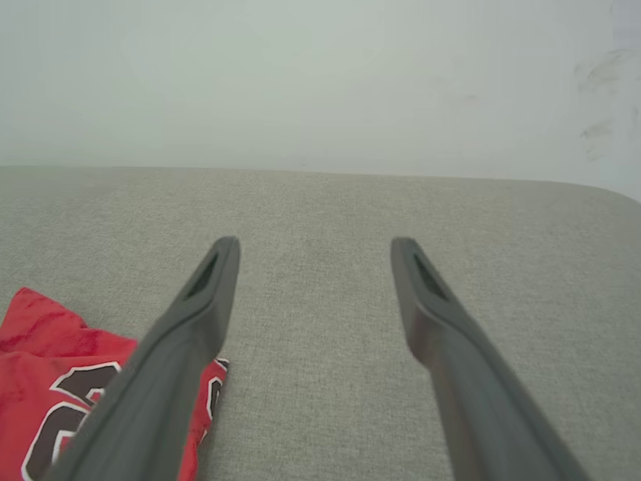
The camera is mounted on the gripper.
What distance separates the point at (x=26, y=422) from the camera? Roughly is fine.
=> Estimated at 21 cm.
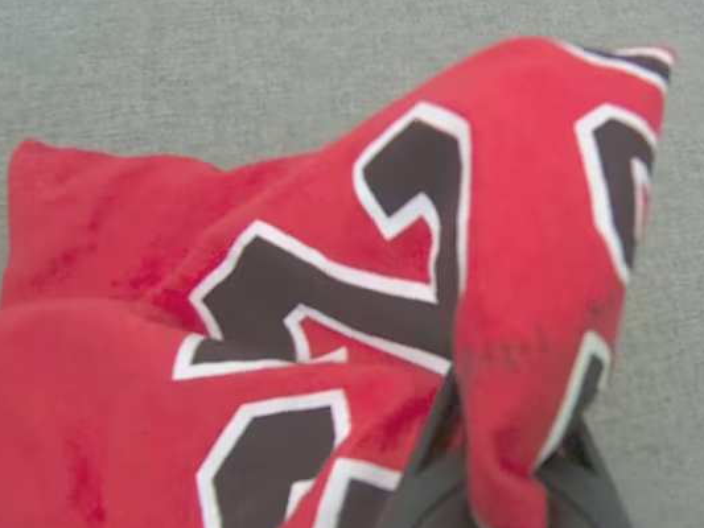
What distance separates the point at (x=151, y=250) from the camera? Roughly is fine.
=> Estimated at 19 cm.
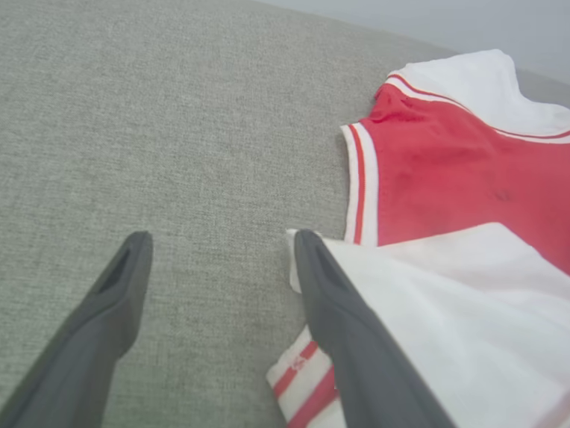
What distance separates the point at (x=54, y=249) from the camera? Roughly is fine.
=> Estimated at 13 cm.
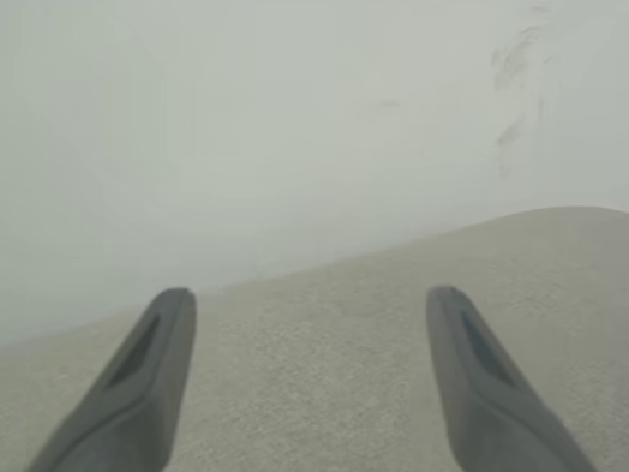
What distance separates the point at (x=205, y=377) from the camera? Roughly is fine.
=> Estimated at 28 cm.
